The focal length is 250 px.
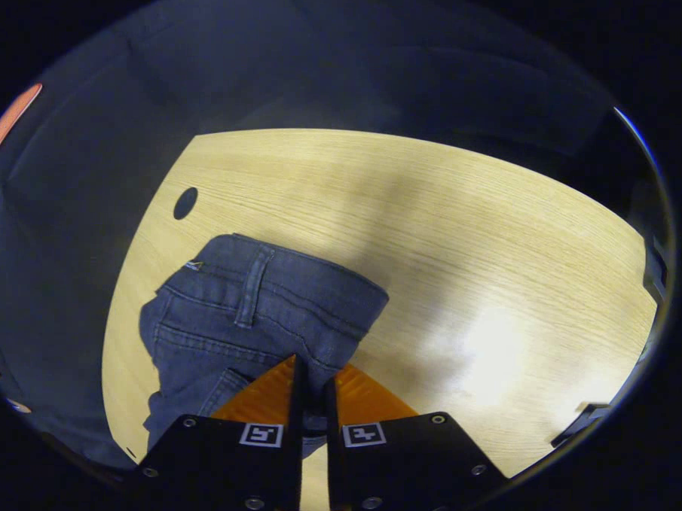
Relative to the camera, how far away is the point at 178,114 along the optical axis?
31.3 centimetres

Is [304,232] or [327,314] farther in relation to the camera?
[304,232]

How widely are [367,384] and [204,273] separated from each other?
0.535 ft

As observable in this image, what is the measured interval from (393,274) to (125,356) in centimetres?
43.4

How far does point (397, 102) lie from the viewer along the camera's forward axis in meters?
0.522

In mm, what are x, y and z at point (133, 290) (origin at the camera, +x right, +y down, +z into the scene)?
(-331, 64, 277)

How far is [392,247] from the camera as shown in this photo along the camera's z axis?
7.12 inches

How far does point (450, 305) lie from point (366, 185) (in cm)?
13.2

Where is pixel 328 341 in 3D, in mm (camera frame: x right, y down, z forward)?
(-6, 61, 142)

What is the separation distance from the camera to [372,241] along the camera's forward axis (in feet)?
0.614

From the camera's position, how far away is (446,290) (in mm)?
159

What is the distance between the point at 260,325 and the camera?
16.2 cm

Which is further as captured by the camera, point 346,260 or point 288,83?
point 288,83

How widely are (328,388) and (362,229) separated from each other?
0.441 feet

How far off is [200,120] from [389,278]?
1.646 ft

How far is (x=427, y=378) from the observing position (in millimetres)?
141

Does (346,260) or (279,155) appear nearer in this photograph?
(346,260)

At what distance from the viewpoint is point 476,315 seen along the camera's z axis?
0.480 ft

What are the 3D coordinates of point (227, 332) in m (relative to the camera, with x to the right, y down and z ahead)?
(-0.084, 0.066, 0.158)

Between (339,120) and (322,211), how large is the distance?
0.515 meters

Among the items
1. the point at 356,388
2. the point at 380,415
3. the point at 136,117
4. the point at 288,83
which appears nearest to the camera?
the point at 380,415

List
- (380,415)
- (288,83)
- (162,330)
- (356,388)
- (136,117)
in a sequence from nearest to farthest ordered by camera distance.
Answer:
1. (380,415)
2. (356,388)
3. (162,330)
4. (136,117)
5. (288,83)

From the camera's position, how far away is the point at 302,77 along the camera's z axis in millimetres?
418
